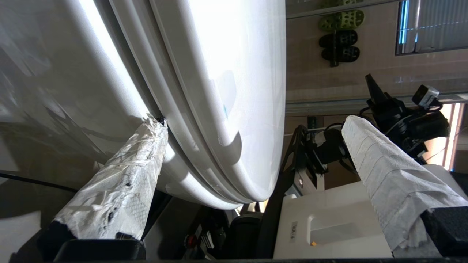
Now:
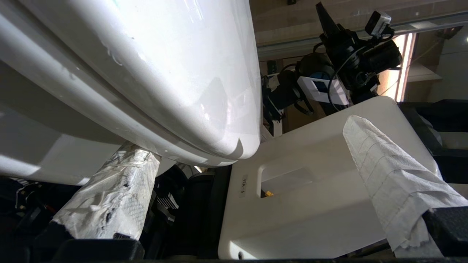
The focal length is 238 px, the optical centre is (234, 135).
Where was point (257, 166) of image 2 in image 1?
[306, 215]
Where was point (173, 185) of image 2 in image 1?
[213, 223]
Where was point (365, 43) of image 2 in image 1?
[413, 112]
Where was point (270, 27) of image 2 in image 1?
[312, 86]
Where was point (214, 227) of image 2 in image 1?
out of view
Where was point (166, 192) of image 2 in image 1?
[206, 230]
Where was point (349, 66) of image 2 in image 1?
[396, 131]
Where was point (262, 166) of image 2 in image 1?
[311, 216]
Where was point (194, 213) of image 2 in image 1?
[240, 252]
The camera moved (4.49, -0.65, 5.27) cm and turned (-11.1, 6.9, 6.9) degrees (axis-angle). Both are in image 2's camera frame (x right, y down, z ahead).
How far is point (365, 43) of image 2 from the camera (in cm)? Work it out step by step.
Same point in image 1: (413, 112)
Lens distortion: small
Corrected for the turn = (413, 112) rotated by (11.1, -6.9, -6.9) degrees = (372, 48)
Shift in x = 372 - 365 = 7 px, too small to triangulate
Depth ≈ 50.5 cm
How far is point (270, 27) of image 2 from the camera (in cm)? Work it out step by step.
Same point in image 1: (312, 86)
Lens distortion: small
Corrected for the turn = (312, 86) rotated by (11.1, -6.9, -6.9) degrees = (276, 30)
Shift in x = 276 - 270 = 6 px, too small to triangulate
Depth ≈ 141.9 cm
